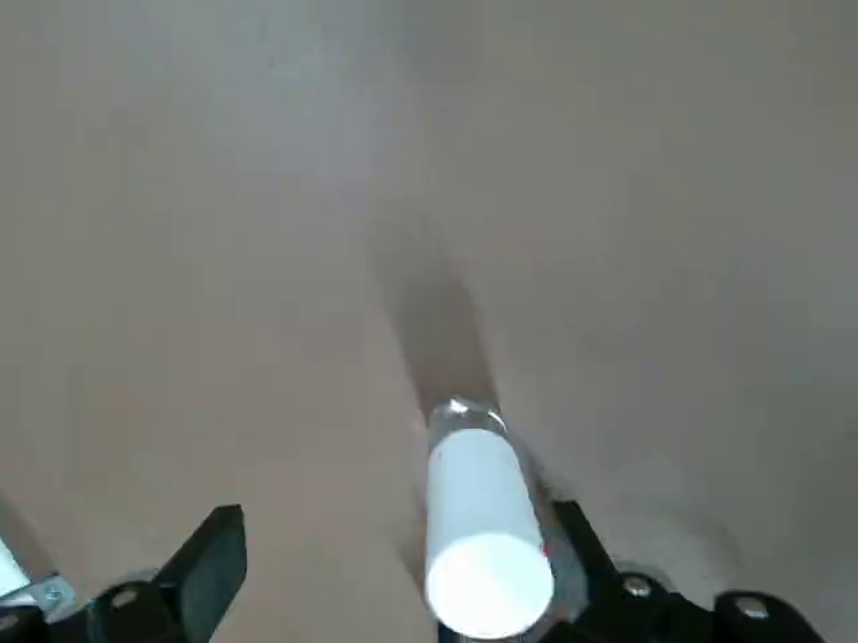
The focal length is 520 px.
**Question:** Relative to the gripper, how far over to the left or right is the white lid? [millimeters] Tell me briefly.
**Answer:** Should be 35mm to the right.

**Question:** Tell me how far into the scene the white lid sits, measured from the camera. [millimeters] Tell me briefly.
**Answer:** Maybe 230mm.

**Question:** In the image seen by the wrist camera, must the arm shift upward or downward to aim at the white lid? Tell me briefly.
**Answer:** Looks like down.

